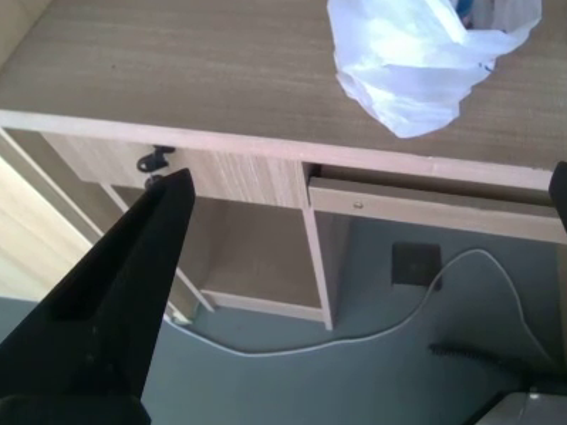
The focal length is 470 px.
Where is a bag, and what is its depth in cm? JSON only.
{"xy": [414, 60], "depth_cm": 33.1}
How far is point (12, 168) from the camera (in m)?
0.512
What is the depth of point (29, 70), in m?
0.467
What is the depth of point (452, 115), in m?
0.379
